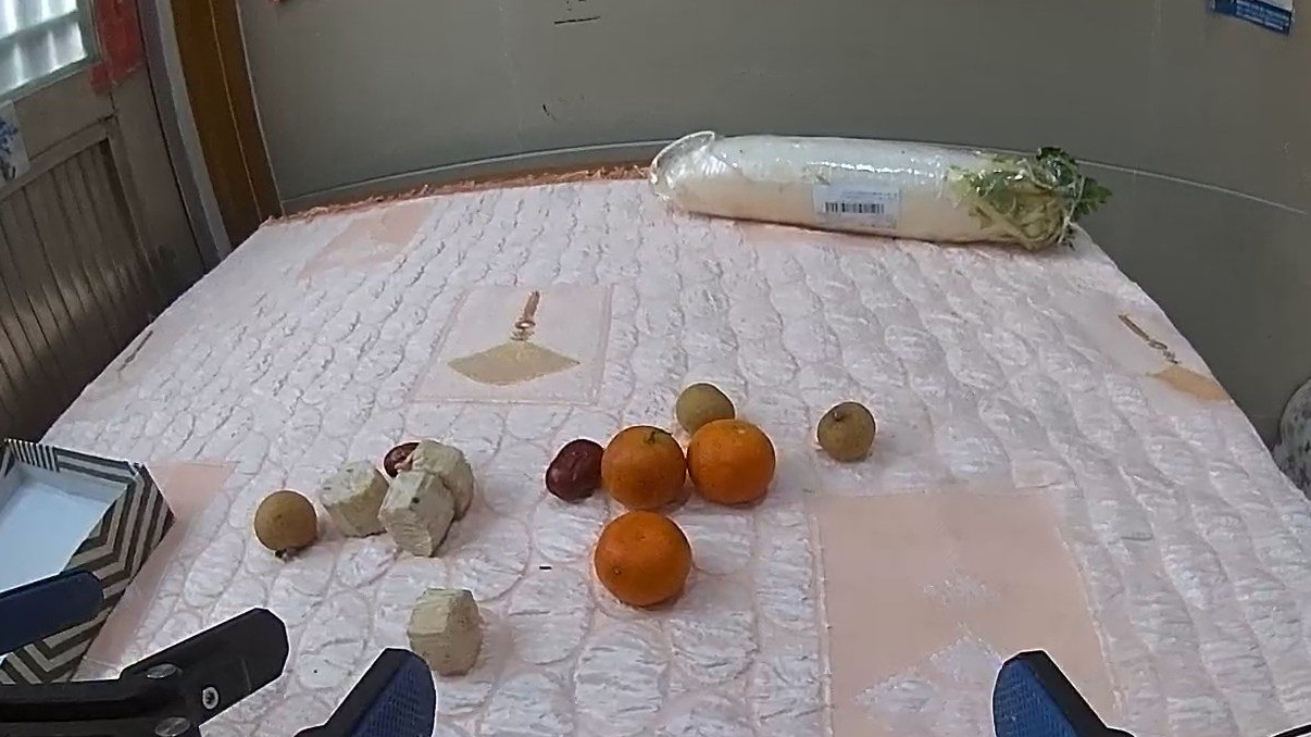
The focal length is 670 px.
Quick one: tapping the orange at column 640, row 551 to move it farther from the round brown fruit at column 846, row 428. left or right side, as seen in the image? right
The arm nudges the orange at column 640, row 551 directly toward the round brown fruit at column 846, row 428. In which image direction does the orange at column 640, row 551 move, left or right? right
